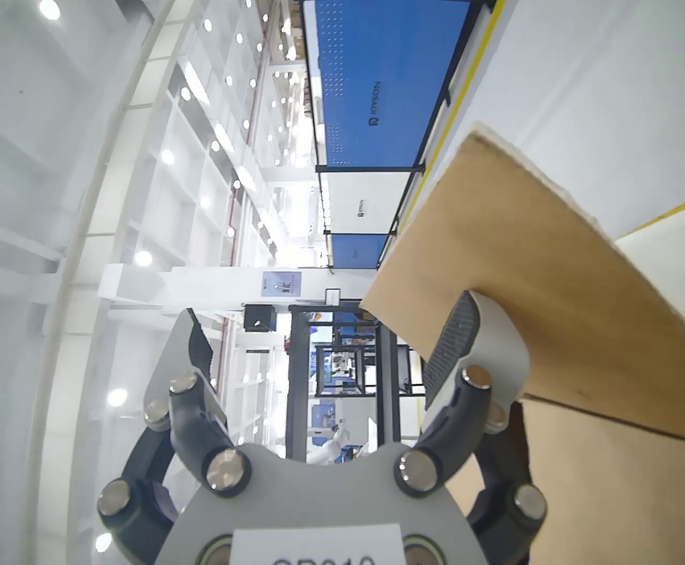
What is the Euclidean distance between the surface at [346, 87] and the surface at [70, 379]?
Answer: I'd say 4.194 m.
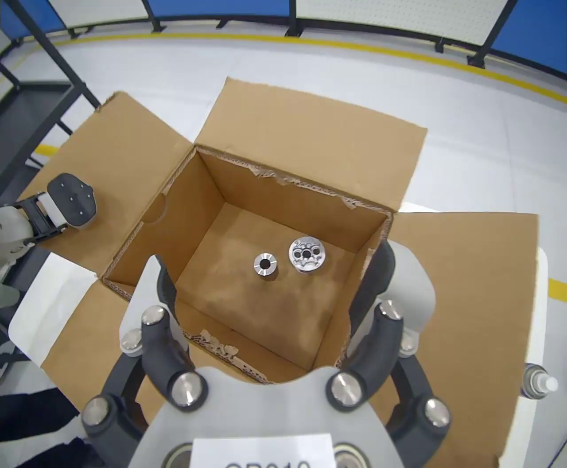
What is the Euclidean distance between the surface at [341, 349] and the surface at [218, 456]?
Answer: I'd say 0.210 m.
